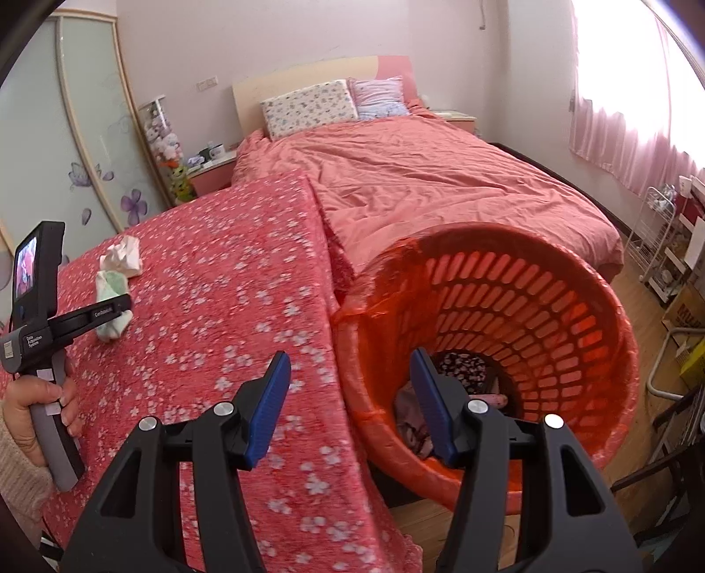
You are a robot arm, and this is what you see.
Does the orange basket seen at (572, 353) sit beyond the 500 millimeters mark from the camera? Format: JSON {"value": false}
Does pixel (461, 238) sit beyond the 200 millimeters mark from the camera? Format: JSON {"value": true}
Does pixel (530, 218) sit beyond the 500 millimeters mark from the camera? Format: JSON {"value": true}
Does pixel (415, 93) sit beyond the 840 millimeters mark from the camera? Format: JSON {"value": true}
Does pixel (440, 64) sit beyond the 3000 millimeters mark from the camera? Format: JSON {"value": false}
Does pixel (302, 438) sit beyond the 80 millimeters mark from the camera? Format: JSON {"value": true}
